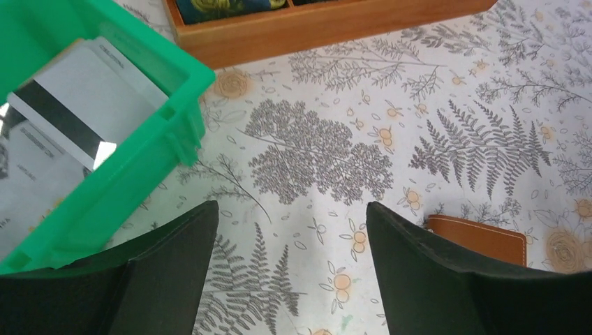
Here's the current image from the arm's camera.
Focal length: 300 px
remaining stroke from the fingertips to the brown card holder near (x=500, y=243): 2.5 cm
left or right from the jaws to the brown card holder: right
